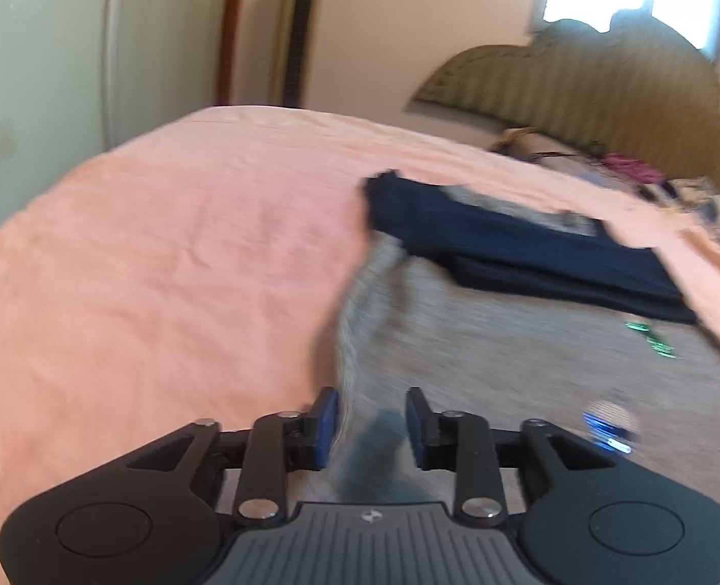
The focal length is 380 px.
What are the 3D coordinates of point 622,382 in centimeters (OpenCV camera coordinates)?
(18.3, 6.1, 21.4)

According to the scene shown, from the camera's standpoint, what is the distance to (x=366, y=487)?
134mm

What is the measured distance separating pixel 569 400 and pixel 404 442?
114mm

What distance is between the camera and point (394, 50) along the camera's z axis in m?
1.22

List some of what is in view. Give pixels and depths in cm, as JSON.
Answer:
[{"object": "grey garment", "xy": [529, 374], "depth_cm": 21.1}, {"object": "pink bedsheet", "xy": [173, 232], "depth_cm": 28.9}, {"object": "folded dark navy garment", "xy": [554, 252], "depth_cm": 33.0}]

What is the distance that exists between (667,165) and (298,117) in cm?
171.2

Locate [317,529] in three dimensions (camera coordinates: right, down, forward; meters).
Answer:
(-0.008, 0.040, 0.055)

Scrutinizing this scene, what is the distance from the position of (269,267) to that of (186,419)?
136mm

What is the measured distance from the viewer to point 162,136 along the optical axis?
0.49 meters

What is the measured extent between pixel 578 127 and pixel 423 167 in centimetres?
123.0

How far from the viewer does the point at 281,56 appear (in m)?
1.06

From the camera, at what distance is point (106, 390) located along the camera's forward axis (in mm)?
162

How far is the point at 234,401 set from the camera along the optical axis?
179mm

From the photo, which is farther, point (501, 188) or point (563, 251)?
point (501, 188)

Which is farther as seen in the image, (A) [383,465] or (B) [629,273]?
(B) [629,273]

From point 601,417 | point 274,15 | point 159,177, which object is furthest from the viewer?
point 274,15

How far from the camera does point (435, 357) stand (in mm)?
210

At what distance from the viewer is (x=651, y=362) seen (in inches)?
9.29
